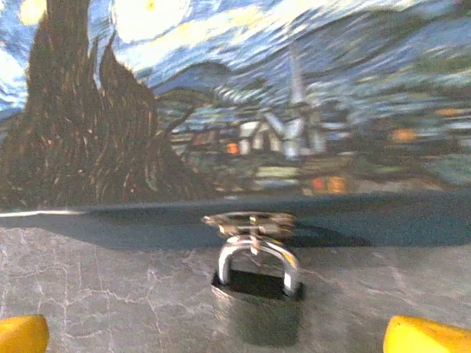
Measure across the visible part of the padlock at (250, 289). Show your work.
Real span: about 3.0 cm
Endpoints: (212, 285), (303, 296)
Span in the image = sqrt((303 - 212)^2 + (296 - 285)^2) = 92 px
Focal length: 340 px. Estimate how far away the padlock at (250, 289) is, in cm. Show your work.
Distance from the camera = focal length * real span / span in the image = 340 * 3.0 / 92 = 11.1 cm
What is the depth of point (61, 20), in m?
0.101
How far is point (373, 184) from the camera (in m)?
0.068
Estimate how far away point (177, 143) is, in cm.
8.1
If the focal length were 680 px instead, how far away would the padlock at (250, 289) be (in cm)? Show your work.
Distance from the camera = focal length * real span / span in the image = 680 * 3.0 / 92 = 22.2 cm
